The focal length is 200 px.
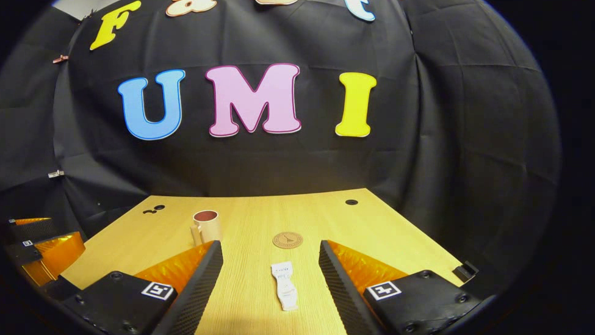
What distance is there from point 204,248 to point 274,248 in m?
0.45

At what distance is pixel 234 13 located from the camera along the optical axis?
1.701ft

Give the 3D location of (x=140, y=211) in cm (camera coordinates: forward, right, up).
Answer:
(61.4, -65.1, -22.7)

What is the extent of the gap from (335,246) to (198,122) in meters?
0.73

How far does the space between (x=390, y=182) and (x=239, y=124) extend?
0.79 m

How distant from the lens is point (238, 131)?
2.380ft

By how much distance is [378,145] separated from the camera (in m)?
0.88

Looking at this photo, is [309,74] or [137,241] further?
[309,74]

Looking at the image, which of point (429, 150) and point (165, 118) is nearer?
point (165, 118)

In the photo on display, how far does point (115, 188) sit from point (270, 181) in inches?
31.55

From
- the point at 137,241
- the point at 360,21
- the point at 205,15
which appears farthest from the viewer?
the point at 360,21

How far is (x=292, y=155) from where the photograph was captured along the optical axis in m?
0.82

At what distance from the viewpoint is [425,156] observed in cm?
78.3

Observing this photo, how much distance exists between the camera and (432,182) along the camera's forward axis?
29.00 inches

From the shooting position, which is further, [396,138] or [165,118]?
[396,138]

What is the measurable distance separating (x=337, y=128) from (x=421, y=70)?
61.4 cm

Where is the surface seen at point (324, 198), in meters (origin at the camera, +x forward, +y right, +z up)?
(0.864, 0.122, -0.158)

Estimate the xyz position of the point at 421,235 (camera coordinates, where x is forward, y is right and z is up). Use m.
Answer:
(0.511, 0.413, -0.252)

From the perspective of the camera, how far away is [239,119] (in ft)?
2.32

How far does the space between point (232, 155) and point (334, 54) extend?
649 mm

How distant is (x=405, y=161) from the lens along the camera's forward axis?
89.4cm

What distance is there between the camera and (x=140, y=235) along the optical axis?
466mm

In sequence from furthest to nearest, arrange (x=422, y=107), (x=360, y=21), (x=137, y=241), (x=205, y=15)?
(x=422, y=107) → (x=360, y=21) → (x=205, y=15) → (x=137, y=241)
